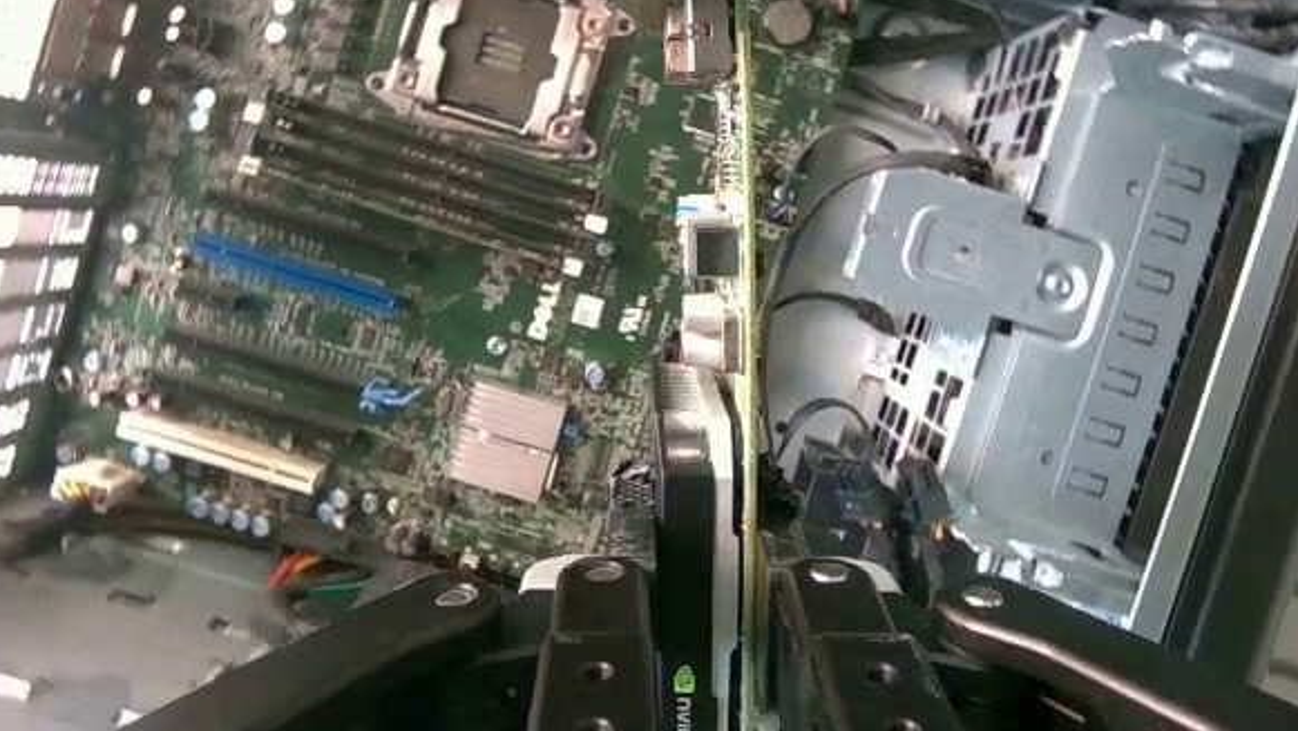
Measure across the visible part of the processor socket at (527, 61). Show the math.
True size ~ 8.4 cm
Edge pixels: (405, 24), (595, 82)
Size in the image = sqrt((595 - 405)**2 + (82 - 24)**2) = 199 px
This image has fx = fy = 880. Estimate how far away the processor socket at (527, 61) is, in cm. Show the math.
Depth = focal length * true size / size in the image = 880 * 8.4 / 199 = 37.1 cm
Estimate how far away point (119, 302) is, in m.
0.376
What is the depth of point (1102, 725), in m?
0.086
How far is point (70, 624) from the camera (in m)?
0.296
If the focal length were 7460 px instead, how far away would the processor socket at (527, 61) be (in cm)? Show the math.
Depth = focal length * true size / size in the image = 7460 * 8.4 / 199 = 314.9 cm
